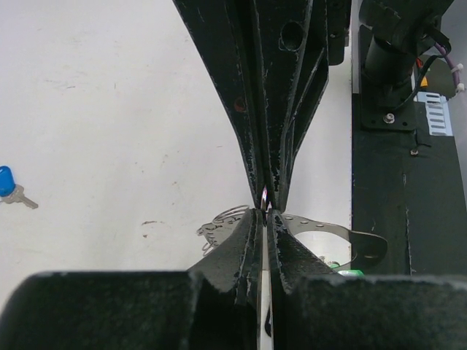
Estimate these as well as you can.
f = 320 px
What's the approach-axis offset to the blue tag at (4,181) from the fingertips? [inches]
6.4
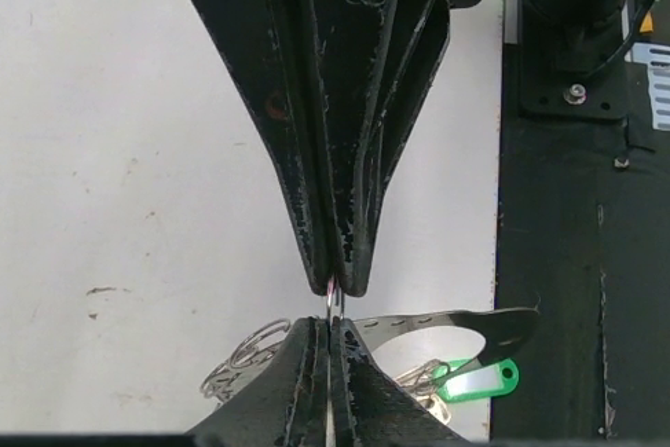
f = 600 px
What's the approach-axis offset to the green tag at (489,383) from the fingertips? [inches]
3.1
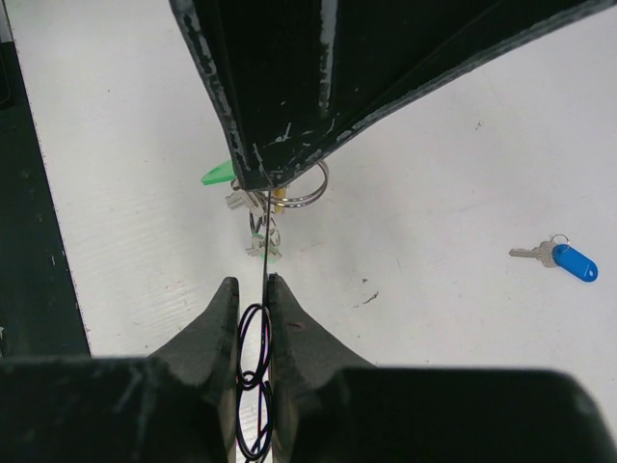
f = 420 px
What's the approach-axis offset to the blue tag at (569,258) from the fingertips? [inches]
5.8
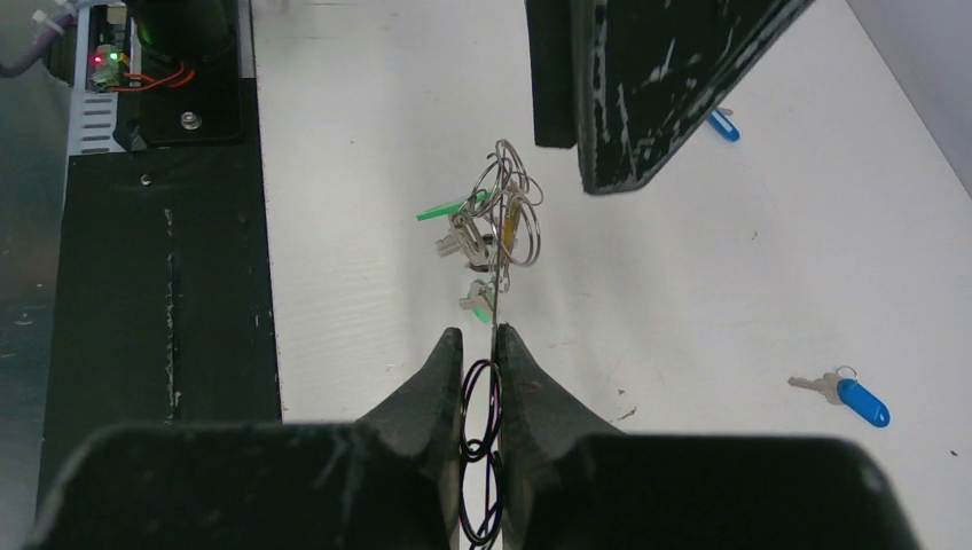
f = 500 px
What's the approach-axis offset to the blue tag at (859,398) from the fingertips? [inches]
3.7
